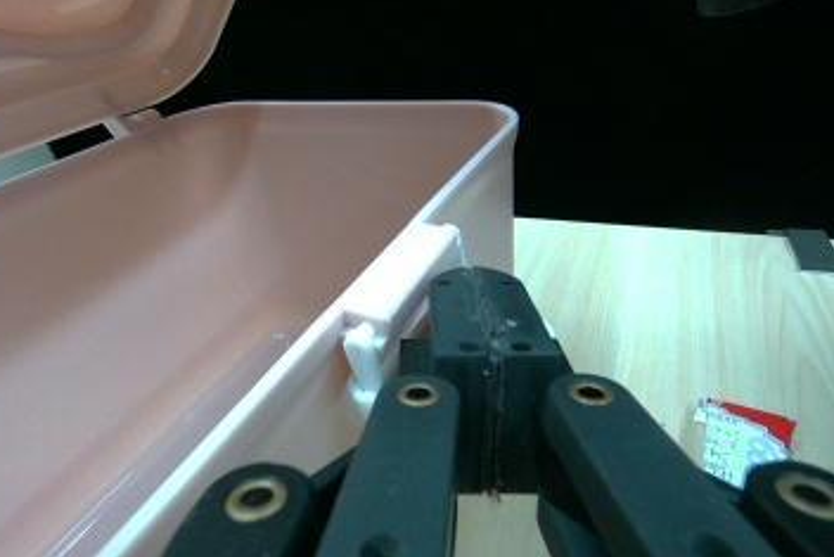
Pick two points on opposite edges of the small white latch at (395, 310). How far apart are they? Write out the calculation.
Real span ≈ 1.3 cm
Endpoints: (355, 284), (419, 326)
Span in the image = √((419 - 355)² + (326 - 284)²) = 77 px
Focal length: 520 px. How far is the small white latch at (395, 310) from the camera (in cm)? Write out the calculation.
Depth = focal length · real span / span in the image = 520 · 1.3 / 77 = 8.8 cm
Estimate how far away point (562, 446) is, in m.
0.064
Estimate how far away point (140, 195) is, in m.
0.227
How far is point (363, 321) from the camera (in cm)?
7.8
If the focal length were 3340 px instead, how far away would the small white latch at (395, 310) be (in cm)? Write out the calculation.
Depth = focal length · real span / span in the image = 3340 · 1.3 / 77 = 56.4 cm
